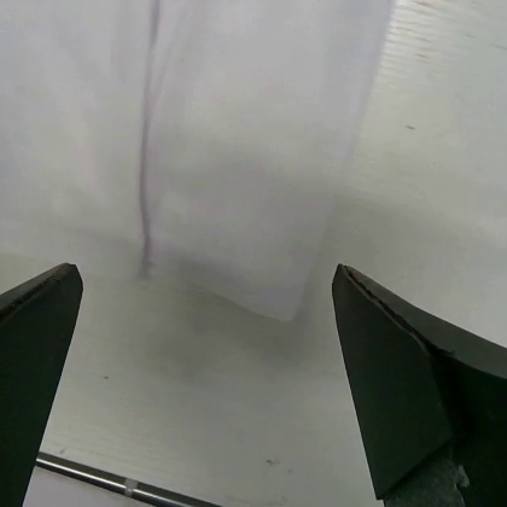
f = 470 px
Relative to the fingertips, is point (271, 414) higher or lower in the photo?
lower

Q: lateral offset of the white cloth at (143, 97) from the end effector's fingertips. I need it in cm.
3.4 to the left

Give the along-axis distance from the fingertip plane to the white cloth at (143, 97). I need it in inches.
4.2

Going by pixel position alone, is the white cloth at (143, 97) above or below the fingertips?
above

